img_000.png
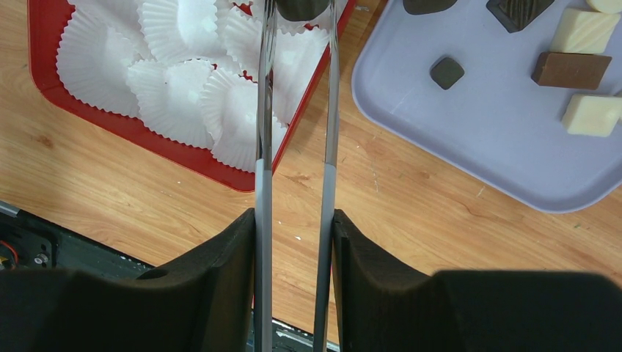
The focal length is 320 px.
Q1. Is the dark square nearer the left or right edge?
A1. Right

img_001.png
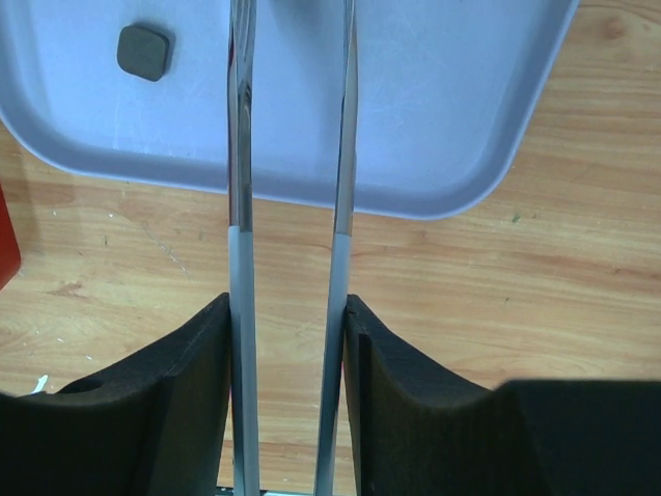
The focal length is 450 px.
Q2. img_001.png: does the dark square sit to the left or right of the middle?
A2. Left

